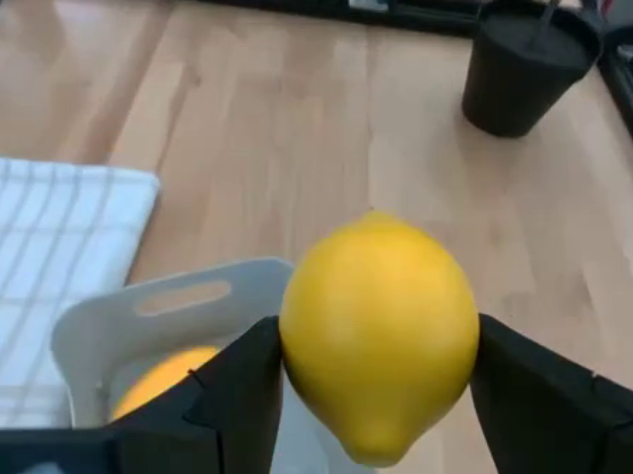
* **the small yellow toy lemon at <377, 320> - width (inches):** 1.6
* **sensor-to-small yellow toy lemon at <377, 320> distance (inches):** 3.2
